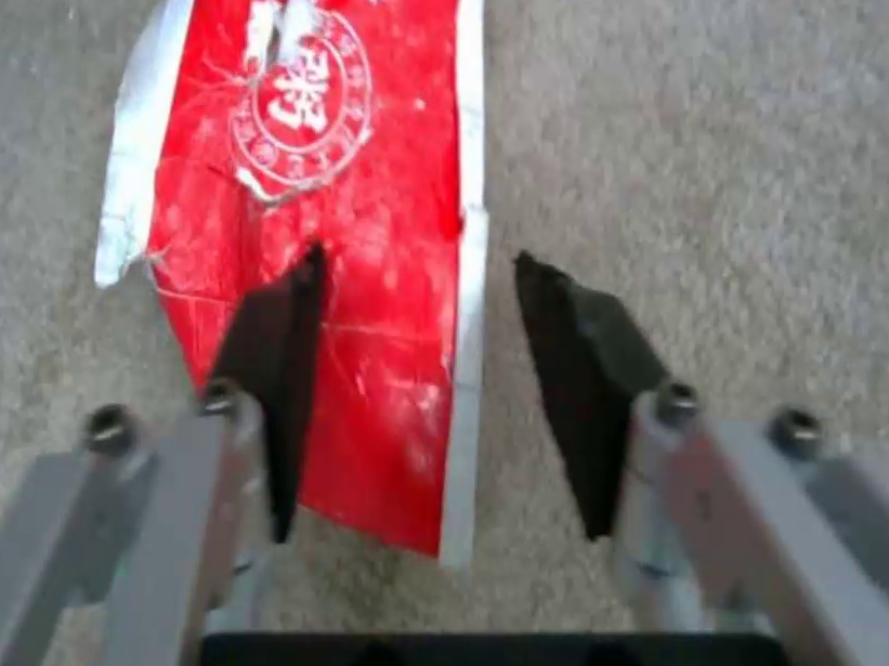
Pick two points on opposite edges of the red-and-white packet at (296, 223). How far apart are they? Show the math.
Actual size ≈ 11.0 cm
Opposite edges: (102, 215), (486, 232)
Size in the image = √((486 − 102)² + (232 − 215)²) = 384 px
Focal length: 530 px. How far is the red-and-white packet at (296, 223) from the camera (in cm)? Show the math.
Depth = focal length × actual size ÷ size in the image = 530 × 11.0 ÷ 384 = 15.2 cm
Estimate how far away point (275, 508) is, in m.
0.09
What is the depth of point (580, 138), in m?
0.17
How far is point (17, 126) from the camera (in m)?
0.18
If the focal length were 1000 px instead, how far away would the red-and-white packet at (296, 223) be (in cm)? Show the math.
Depth = focal length × actual size ÷ size in the image = 1000 × 11.0 ÷ 384 = 28.6 cm
